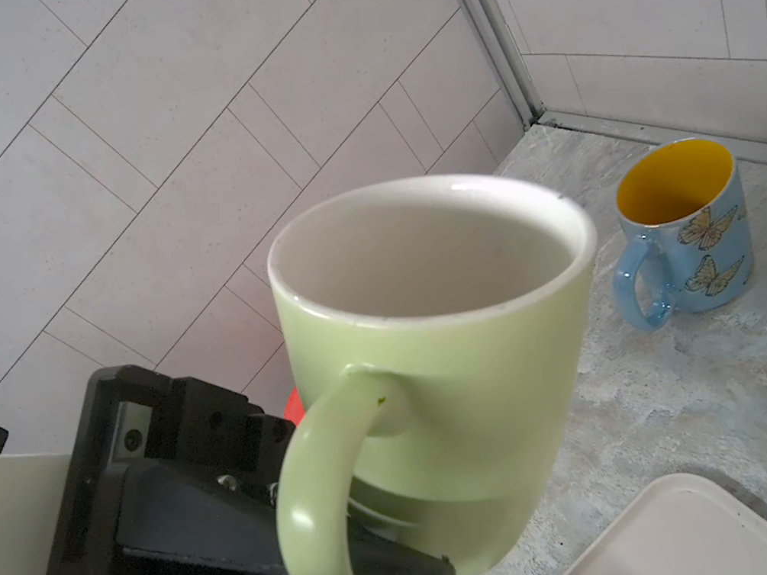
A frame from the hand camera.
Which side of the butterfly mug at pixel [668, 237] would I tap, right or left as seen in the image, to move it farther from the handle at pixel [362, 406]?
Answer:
left
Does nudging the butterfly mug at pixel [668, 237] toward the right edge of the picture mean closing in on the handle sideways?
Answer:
no
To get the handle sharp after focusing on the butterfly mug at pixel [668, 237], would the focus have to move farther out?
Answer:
no
